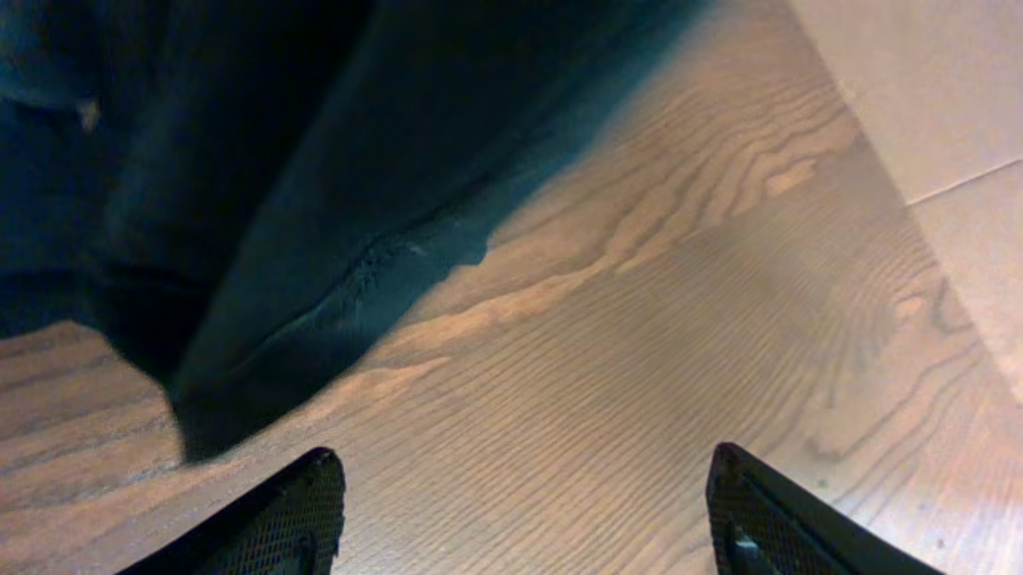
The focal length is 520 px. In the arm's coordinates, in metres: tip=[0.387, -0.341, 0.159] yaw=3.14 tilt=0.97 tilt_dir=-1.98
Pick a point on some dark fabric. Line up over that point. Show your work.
Dark fabric: at (264, 261)
Where the gripper would land: (322, 490)
Gap right in the image ~ -0.041 m
Gap up in the image ~ 0.099 m
Image right, in the arm's axes = (cos(yaw), sin(yaw)) = (cos(3.14), sin(3.14)) = (-1.000, 0.002)
Image up, in the arm's axes = (-sin(yaw), cos(yaw)) = (-0.002, -1.000)
Move = gap right * image right + gap up * image up = -0.041 * (-1.000, 0.002) + 0.099 * (-0.002, -1.000) = (0.041, -0.099) m
Target = tip + move = (0.387, -0.341) + (0.041, -0.099) = (0.428, -0.440) m
Length of the move = sqrt(0.041**2 + (-0.099)**2) = 0.107 m
Lined up to begin with (within 0.02 m)? 0.107 >= 0.02, so no
